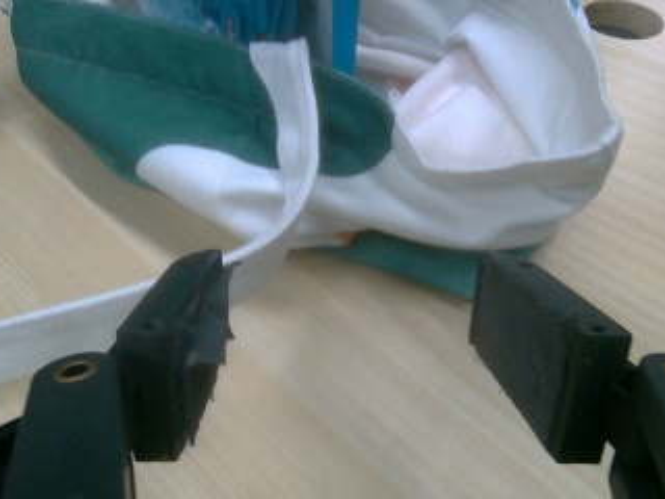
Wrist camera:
The spot at (350, 177) and the strap at (55, 321) sit about twelve centimetres from each other.
From where the picture was taken, the strap at (55, 321) is about fifteen centimetres away.
From the viewpoint of this photo, the spot at (269, 84) is seventeen centimetres away.
